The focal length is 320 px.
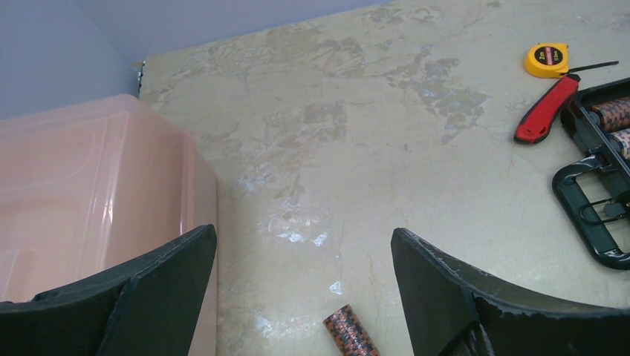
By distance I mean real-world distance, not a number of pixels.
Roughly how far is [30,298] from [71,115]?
187 mm

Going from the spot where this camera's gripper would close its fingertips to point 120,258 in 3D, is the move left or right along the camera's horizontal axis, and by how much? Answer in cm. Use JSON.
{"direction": "left", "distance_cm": 16.7}

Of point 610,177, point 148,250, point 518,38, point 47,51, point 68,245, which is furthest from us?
point 518,38

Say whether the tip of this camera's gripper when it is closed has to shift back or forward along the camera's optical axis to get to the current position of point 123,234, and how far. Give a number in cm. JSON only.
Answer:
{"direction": "forward", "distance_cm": 14.1}

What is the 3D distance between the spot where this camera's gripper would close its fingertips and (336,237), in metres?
0.32

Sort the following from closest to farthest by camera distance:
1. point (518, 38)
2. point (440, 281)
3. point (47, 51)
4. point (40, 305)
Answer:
point (40, 305) < point (440, 281) < point (47, 51) < point (518, 38)

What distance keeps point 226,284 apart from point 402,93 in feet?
1.35

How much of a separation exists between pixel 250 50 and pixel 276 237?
39.3 cm

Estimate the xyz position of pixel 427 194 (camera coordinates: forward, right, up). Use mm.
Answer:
(461, 156, -22)

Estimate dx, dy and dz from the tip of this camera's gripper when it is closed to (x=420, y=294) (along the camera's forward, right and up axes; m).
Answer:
(-0.043, 0.041, -0.014)

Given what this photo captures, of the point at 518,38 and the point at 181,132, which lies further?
the point at 518,38

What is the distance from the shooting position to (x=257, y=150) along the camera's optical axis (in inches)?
21.19

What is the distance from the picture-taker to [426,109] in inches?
20.45

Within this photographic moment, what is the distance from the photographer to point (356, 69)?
22.68 inches

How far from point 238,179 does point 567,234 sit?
0.47 metres

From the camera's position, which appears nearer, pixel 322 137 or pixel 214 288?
pixel 214 288

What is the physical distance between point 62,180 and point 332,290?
1.071ft

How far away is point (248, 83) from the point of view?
1.983 feet

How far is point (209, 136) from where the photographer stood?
568mm

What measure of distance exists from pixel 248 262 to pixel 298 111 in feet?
0.87

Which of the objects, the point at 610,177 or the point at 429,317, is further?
the point at 610,177

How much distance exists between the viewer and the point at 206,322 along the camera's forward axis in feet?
1.31

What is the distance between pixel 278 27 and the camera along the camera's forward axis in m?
0.66

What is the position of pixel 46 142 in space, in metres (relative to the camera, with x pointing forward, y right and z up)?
(0.327, -0.281, 0.038)

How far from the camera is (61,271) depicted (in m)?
0.27

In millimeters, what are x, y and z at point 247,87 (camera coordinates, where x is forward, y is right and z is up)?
(601, -134, 173)

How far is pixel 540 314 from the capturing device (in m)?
0.05
